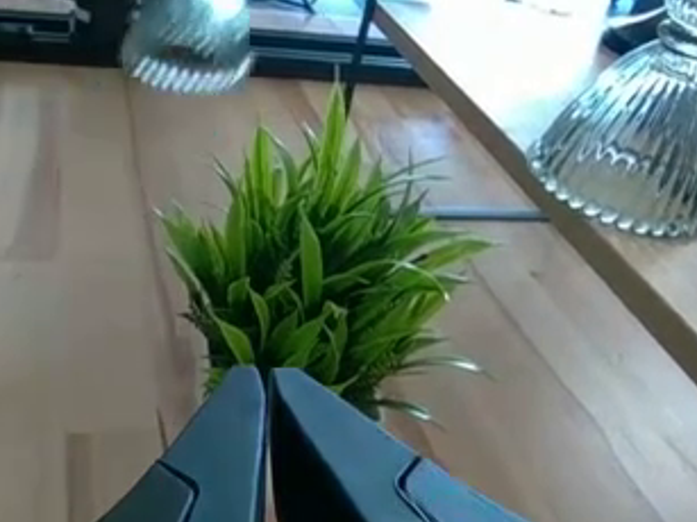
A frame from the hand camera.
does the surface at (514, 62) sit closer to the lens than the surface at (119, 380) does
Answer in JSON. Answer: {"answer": false}
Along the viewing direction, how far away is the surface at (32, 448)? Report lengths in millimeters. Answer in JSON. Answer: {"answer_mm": 306}
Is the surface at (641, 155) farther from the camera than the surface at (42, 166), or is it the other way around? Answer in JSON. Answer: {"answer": "surface at (42, 166)"}
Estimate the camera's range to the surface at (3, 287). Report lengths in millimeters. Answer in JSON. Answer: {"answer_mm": 382}
